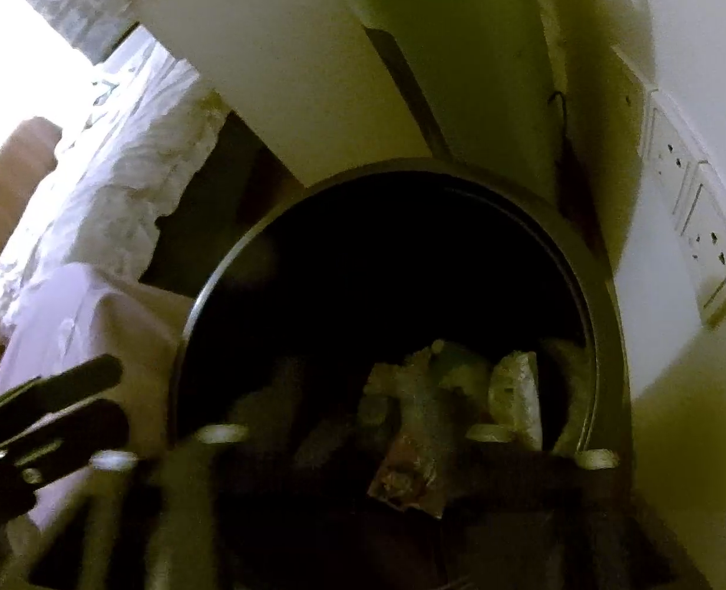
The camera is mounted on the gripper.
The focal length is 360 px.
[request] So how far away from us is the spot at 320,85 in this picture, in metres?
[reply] Approx. 0.531m
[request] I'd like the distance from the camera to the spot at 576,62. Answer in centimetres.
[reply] Approx. 37.7cm
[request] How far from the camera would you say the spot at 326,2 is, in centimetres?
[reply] Approx. 38.7cm
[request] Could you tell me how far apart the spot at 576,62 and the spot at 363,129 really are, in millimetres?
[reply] Approx. 393mm
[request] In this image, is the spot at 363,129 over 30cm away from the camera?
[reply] Yes
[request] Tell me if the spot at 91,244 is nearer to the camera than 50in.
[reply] Yes
